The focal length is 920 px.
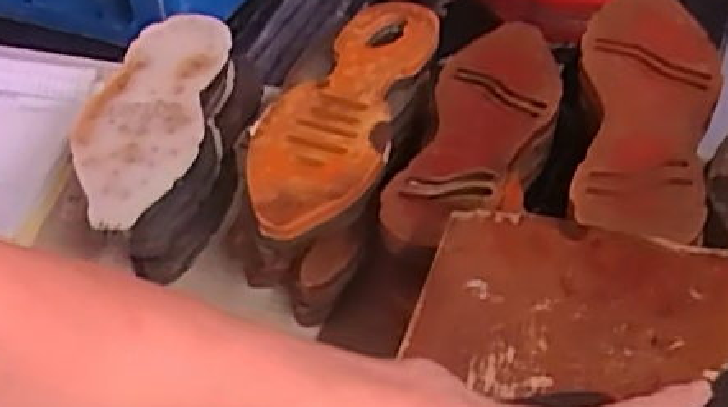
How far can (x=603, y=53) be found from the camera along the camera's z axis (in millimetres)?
747

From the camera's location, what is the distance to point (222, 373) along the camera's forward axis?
1.150ft

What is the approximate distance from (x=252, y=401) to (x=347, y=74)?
44.4 cm

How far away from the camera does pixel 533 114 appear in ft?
2.349

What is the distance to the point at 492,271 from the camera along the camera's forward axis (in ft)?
1.677

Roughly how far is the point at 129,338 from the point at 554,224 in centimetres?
27.6

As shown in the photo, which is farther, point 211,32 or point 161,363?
point 211,32

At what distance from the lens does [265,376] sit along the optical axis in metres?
0.353

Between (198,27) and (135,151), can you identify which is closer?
(135,151)

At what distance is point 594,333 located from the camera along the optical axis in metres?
0.474

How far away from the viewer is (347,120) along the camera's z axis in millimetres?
710

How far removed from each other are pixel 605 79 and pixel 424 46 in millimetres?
166

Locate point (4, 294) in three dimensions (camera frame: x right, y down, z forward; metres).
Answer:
(-0.136, 0.034, 0.352)

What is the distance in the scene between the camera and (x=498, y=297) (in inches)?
19.68

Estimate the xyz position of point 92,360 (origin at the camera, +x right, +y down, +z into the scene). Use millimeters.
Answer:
(-100, 58, 345)

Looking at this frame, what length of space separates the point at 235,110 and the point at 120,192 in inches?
9.12

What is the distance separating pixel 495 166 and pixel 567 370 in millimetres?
227

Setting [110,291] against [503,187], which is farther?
[503,187]

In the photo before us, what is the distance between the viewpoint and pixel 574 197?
622 millimetres

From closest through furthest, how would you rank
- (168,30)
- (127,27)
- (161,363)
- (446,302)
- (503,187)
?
(161,363) → (446,302) → (503,187) → (168,30) → (127,27)

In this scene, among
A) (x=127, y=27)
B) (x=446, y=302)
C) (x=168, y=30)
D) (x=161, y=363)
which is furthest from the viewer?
(x=127, y=27)

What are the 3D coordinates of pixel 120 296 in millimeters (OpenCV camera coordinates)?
(-95, 36, 362)

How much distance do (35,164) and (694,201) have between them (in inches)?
25.18
